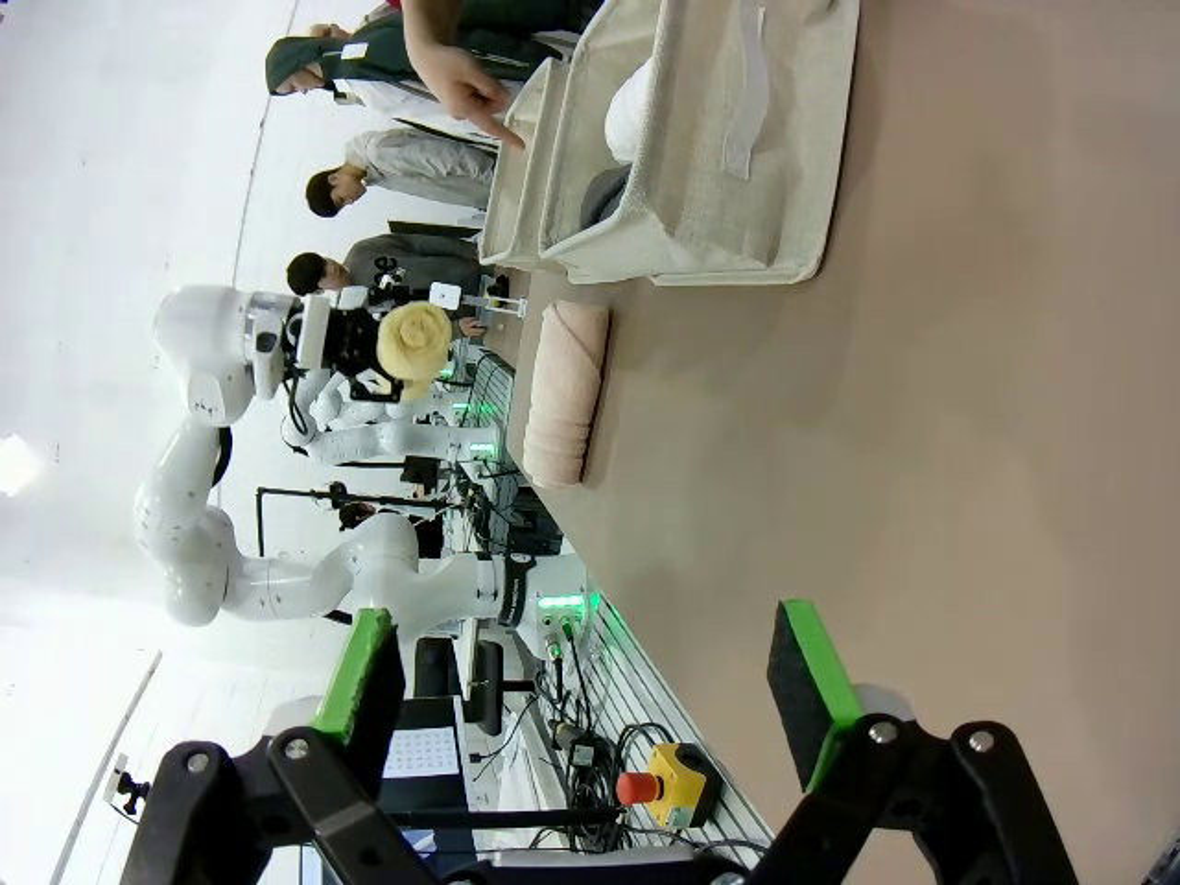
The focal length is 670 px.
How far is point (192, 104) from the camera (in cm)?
391.1
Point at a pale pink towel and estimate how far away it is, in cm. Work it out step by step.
Location: (566, 369)
Opposite edges: (550, 487), (578, 303)
Apparent span = sqrt((578 - 550)**2 + (487 - 303)**2) = 186 px
Actual span ~ 21.4 cm
Depth = focal length * actual span / apparent span = 670 * 21.4 / 186 = 77.1 cm
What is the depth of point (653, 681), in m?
0.877
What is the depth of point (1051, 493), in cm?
21.8
